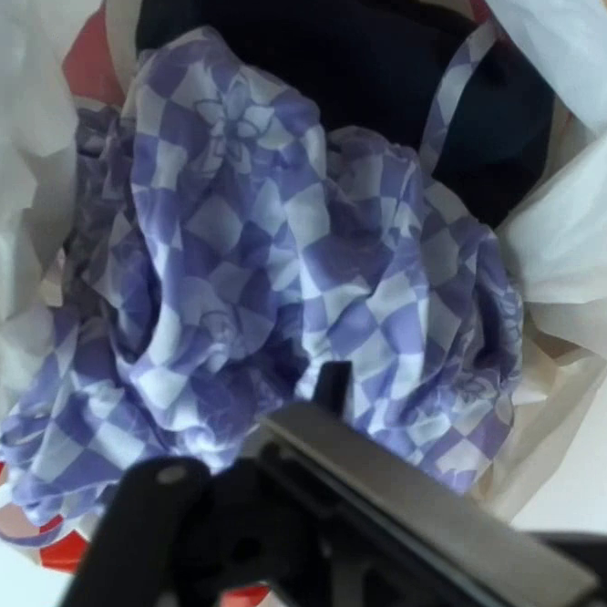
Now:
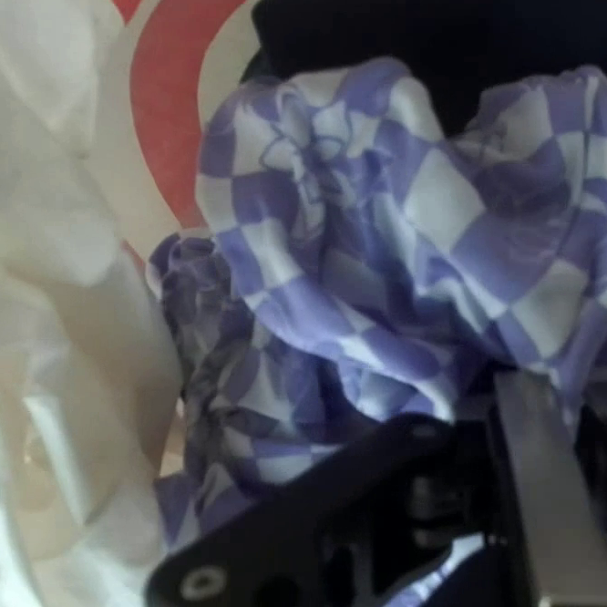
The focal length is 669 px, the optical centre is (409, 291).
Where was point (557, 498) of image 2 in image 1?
on the gripper
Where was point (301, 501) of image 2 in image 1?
on the gripper
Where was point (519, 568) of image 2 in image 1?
on the gripper
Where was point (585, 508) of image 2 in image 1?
on the gripper
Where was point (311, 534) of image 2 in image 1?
on the gripper
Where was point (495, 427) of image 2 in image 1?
on the gripper
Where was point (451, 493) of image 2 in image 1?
on the gripper
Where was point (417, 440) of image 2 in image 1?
on the gripper
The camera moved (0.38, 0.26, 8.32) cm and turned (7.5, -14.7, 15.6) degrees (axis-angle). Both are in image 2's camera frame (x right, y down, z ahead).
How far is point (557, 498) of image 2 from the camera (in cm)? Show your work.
Same point in image 1: it moves with the camera, so can't triangulate
Estimated depth ≈ 9.4 cm
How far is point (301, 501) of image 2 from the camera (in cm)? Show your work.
Same point in image 1: it moves with the camera, so can't triangulate
Estimated depth ≈ 9.8 cm
